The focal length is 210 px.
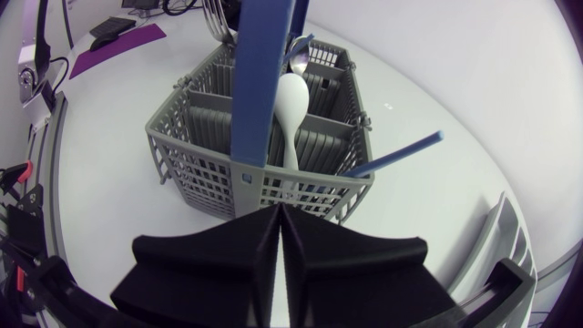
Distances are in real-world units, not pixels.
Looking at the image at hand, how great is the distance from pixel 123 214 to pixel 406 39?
792 millimetres

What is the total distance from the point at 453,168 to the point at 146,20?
1198 mm

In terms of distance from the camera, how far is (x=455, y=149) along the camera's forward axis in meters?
0.361

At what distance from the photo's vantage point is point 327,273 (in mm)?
37

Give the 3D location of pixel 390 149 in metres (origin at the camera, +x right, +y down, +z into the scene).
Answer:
(0.179, -0.006, 0.314)

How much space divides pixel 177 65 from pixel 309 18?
24.48 inches

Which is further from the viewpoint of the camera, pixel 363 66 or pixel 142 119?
pixel 363 66

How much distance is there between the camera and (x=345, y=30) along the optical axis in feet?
2.141

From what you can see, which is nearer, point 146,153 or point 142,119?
point 146,153

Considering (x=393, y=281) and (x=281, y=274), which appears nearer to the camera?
(x=393, y=281)

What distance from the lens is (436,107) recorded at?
0.470 meters

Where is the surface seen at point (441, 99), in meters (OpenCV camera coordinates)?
(0.502, -0.171, 0.501)

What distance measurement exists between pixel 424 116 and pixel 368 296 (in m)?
0.519

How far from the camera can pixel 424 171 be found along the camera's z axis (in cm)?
29.8

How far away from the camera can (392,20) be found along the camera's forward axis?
1.647 ft

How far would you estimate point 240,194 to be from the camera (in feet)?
0.471

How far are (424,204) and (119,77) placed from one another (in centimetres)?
64.0

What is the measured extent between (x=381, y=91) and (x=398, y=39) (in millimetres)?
275

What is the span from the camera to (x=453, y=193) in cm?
27.7

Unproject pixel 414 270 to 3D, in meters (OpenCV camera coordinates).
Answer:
(0.030, 0.027, 0.035)

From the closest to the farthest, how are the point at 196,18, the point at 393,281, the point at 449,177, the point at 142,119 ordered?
the point at 393,281
the point at 142,119
the point at 449,177
the point at 196,18

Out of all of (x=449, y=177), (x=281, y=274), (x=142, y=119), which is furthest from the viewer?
(x=449, y=177)

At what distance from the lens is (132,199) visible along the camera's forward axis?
19.4 centimetres
